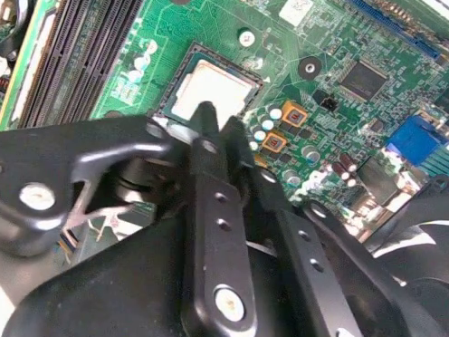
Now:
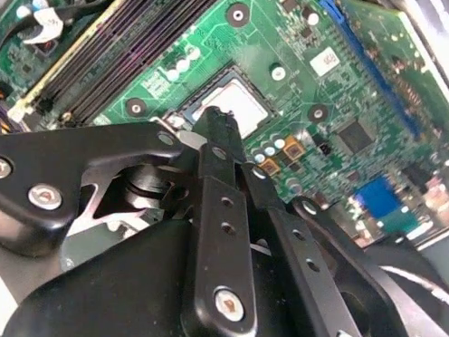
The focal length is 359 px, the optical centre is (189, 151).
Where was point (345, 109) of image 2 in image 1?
[339, 53]
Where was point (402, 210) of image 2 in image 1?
[447, 148]
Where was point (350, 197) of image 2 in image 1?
[383, 150]
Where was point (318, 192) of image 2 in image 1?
[342, 153]
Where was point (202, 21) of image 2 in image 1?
[145, 10]
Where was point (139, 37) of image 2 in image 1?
[88, 48]
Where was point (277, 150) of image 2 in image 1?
[276, 122]
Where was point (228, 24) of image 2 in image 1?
[174, 4]
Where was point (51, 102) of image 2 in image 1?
hidden
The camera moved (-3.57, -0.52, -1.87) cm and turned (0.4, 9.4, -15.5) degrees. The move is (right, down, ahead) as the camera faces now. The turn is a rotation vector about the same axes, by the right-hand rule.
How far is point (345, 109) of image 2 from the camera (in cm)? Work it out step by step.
Same point in image 1: (339, 53)
Lens distortion: small
Without the rotation = (339, 53) rotated by (-0.4, -9.4, 15.5) degrees = (293, 95)
Shift in x = 293 - 345 = -52 px
Pixels from centre = 293 - 189 = 104 px
Depth = (focal length · move right - pixels from centre · move ahead) / shift = (359 · (-3.57) - 104 · (-1.87)) / (-52) = (-1281.63 - (-194.48)) / (-52) = -1087.15 / (-52) = 20.9 cm
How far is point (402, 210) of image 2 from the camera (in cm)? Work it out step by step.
Same point in image 1: (447, 148)
Lens distortion: small
Without the rotation = (447, 148) rotated by (-0.4, -9.4, 15.5) degrees = (359, 206)
Shift in x = 359 - 402 = -43 px
Pixels from centre = 359 - 189 = 170 px
Depth = (focal length · move right - pixels from centre · move ahead) / shift = (359 · (-3.57) - 170 · (-1.87)) / (-43) = (-1281.63 - (-317.9)) / (-43) = -963.73 / (-43) = 22.4 cm
